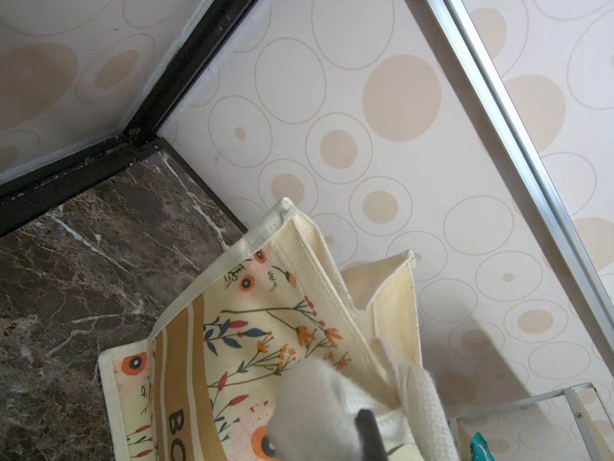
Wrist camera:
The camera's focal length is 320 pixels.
- depth of pixel 349,105 (inches): 18.3
- pixel 32,436 depth from viewpoint (inches): 11.0
- depth reading for pixel 541,155 (inches): 16.6
- pixel 20,108 camera depth (inches): 12.8
